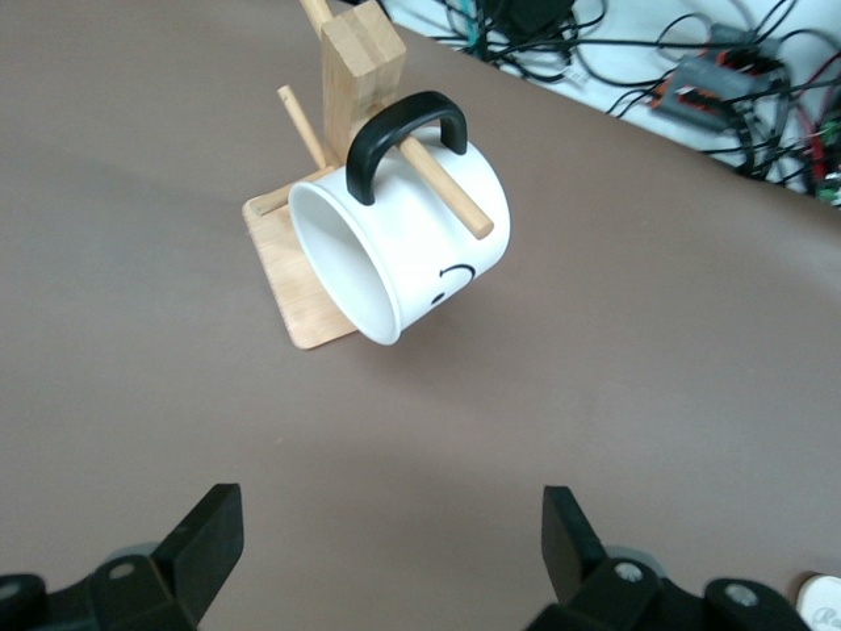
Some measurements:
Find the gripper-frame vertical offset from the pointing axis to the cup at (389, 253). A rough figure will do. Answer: up 3 inches
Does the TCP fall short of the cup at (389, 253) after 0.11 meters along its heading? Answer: no
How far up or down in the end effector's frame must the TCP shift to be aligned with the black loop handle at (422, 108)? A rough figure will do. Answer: up 6 inches
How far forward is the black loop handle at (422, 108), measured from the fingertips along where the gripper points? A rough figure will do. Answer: approximately 3 inches
